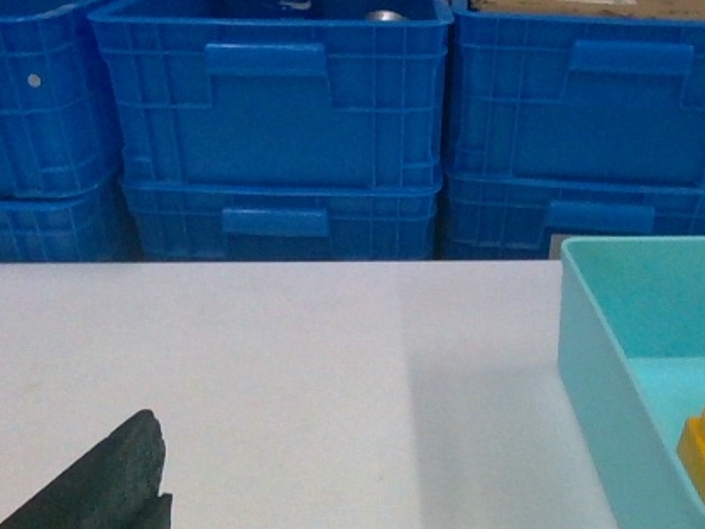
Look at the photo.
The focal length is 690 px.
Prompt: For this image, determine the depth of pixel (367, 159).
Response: approximately 0.642 m

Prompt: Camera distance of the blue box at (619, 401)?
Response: approximately 0.347 m

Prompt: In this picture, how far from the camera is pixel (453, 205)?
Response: approximately 0.703 m

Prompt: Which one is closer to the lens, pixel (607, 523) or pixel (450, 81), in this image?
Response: pixel (607, 523)

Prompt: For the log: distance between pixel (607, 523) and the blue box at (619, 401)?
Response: approximately 0.079 m

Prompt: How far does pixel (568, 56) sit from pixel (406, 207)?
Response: approximately 0.202 m

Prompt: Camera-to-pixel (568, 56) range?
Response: approximately 0.608 m

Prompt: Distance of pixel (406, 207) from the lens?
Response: approximately 0.662 m

